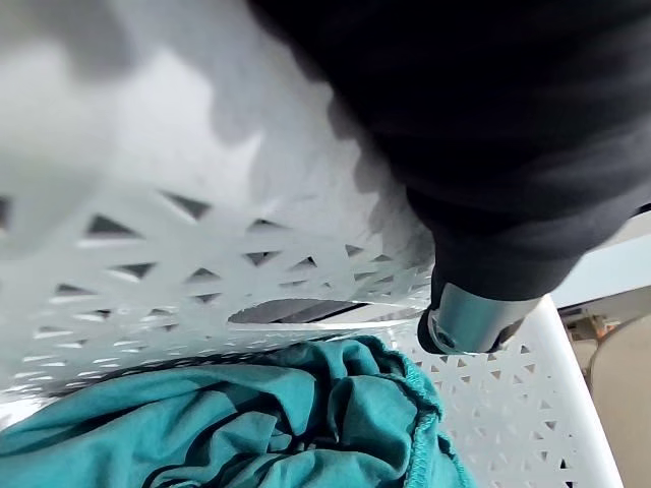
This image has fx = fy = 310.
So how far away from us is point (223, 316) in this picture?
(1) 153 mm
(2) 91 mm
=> 2
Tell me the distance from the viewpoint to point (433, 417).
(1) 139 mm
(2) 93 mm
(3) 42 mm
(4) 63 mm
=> 1
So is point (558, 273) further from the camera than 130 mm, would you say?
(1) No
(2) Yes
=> 1
